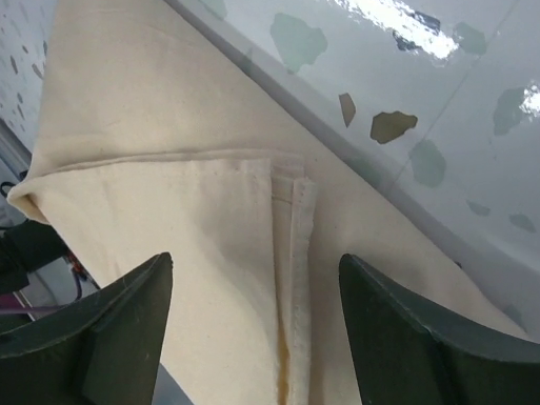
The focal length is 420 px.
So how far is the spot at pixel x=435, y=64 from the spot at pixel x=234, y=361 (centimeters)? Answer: 14 centimeters.
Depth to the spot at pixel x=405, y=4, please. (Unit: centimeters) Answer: 14 centimeters.
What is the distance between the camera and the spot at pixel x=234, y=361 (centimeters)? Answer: 18 centimeters.
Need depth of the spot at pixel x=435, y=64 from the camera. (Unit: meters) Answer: 0.14 meters.
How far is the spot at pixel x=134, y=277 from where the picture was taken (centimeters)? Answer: 12 centimeters.
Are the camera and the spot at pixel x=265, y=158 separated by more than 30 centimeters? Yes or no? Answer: No.
